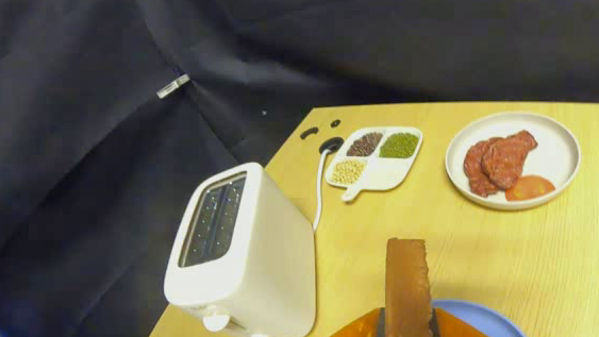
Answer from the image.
Question: Say how far the blue plate at (504,329) is from point (299,325). Report lengths in inches.
Answer: That's roughly 9.3 inches.

Question: From where this photo was taken, how far away is the blue plate at (504,329) in inches?
Answer: It's about 10.6 inches away.

Question: depth of point (468,332)
Report lengths in inches.
Answer: 4.0 inches from the camera.

Question: Depth check: which is nearer the camera, point (309,189) or point (211,275)?
Answer: Point (211,275) is closest.

Question: how far is it point (586,15) to point (211,275)
Report lengths in inches.
Answer: Looks like 26.6 inches.

